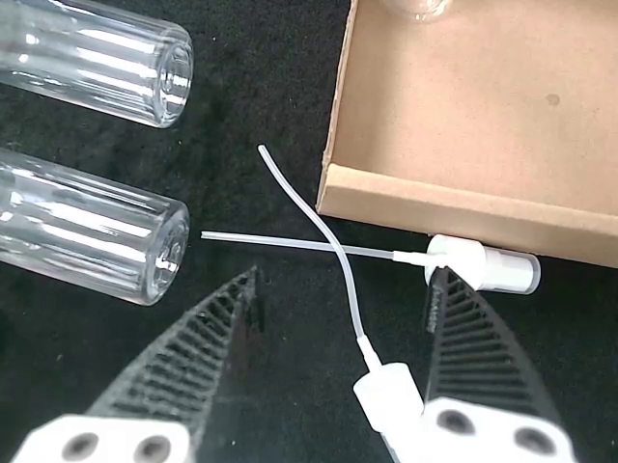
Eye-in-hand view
point (506,341) observed depth: 10 centimeters
depth to the cardboard box located at (463,207): 14 centimeters
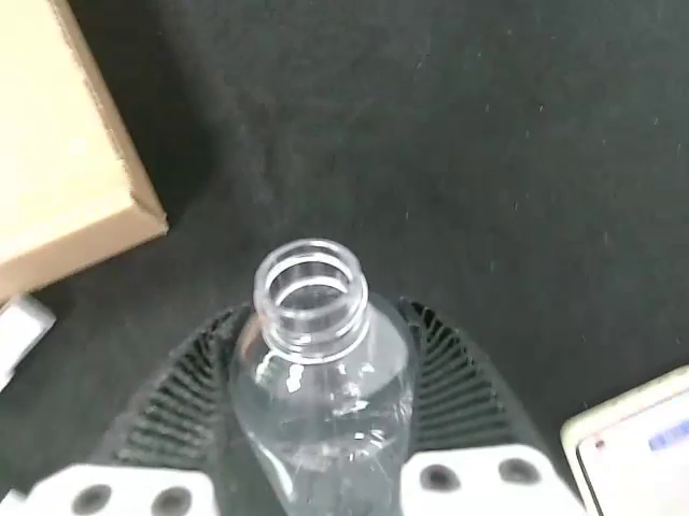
point (455,66) observed depth: 22 centimeters
depth to point (598,491): 20 centimeters
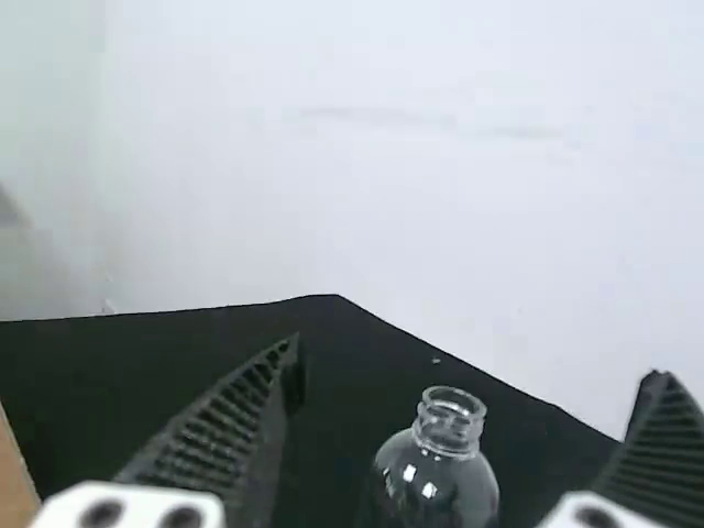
point (230,341) observed depth: 40 centimeters
depth to point (416,248): 53 centimeters
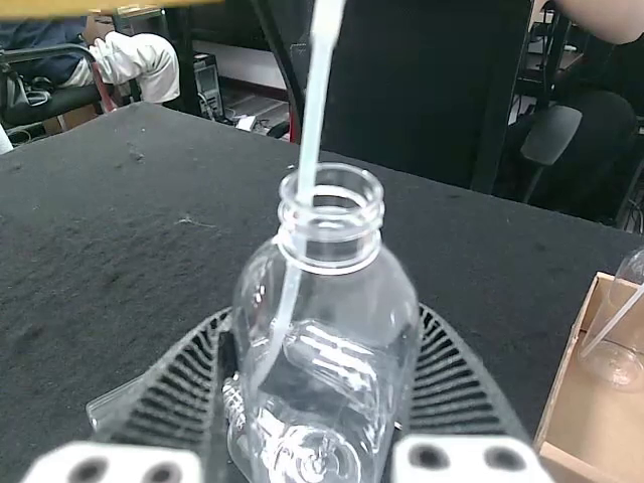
point (136,295) observed depth: 38 centimeters
depth to point (548,60): 96 centimeters
